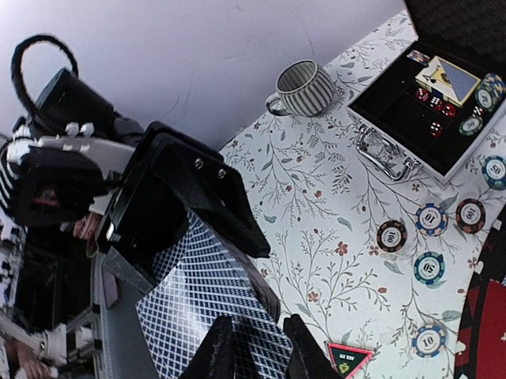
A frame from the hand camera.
Prompt: If detections are sorted by top-left-origin y in ascending order, which comes first, the small triangle seen at column 349, row 359 or the grey-blue-backed playing card seen at column 204, row 284?
(1) the grey-blue-backed playing card
(2) the small triangle
Response: 1

Prompt: Starting at the camera, which would the arm touch after the shorter straight move, the small triangle seen at column 349, row 359 or the grey-blue-backed playing card seen at column 204, row 284?
(1) the small triangle
(2) the grey-blue-backed playing card
Response: 2

Prompt: Which side of the grey-blue-backed playing card seen at column 204, row 284, left or right from the camera's view, is farther from the small triangle seen at column 349, row 359 for a hand to reach in?
(1) left
(2) right
Response: 1

Prompt: Which direction, right or left, is a sideways-moving arm going if it passes over the small triangle seen at column 349, row 359 before the grey-blue-backed playing card seen at column 204, row 284?
(1) right
(2) left
Response: 2

